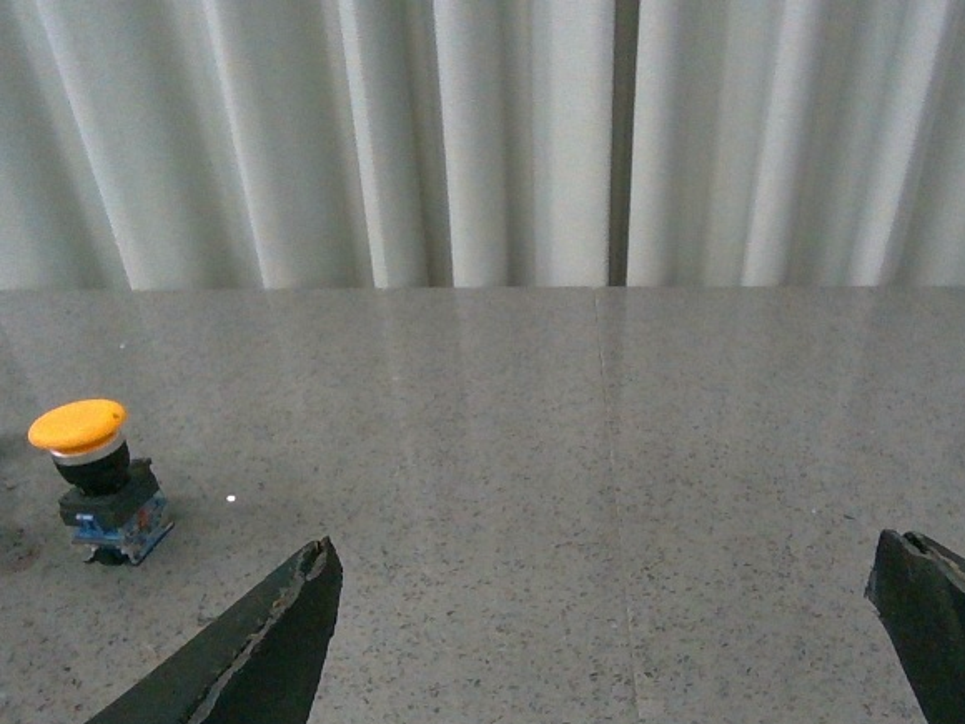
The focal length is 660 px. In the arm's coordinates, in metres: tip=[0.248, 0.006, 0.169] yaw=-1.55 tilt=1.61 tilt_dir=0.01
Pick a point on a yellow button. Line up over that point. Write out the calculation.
Yellow button: at (94, 483)
Going straight down, the gripper lands: below the picture
Offset right in the picture ≈ -0.216 m
Offset up in the picture ≈ 0.177 m
Picture right, in the arm's axes = (cos(yaw), sin(yaw)) = (cos(-1.55), sin(-1.55)) = (0.021, -1.000)
Picture up, in the arm's axes = (-sin(yaw), cos(yaw)) = (1.000, 0.021)
Move = offset right × picture right + offset up × picture up = -0.216 × (0.021, -1.000) + 0.177 × (1.000, 0.021) = (0.172, 0.220) m
New position = tip + move = (0.248, 0.006) + (0.172, 0.220) = (0.420, 0.226) m
Distance to move = √(0.172² + 0.220²) = 0.279 m
Lined up before moving (within 0.02 m)? 0.279 ≥ 0.02, so no
